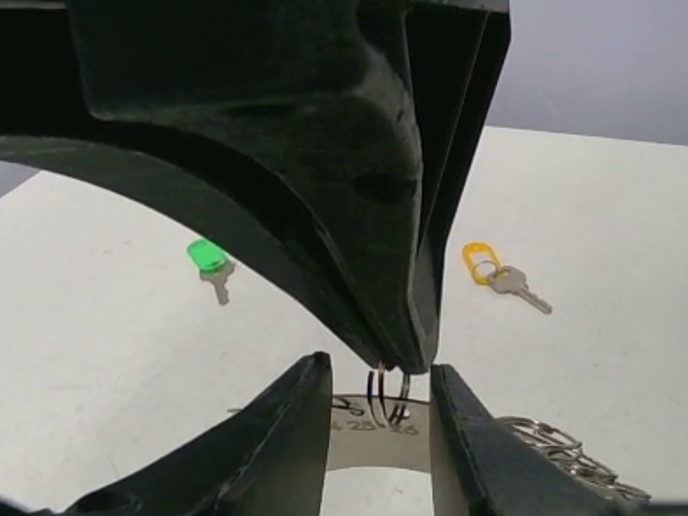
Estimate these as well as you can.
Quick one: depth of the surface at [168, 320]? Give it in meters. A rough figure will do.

0.49

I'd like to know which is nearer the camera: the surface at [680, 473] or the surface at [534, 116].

surface at [680, 473]

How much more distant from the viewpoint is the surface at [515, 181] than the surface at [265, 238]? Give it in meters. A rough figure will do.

0.46

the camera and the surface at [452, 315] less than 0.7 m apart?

yes

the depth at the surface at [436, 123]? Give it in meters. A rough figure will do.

0.12

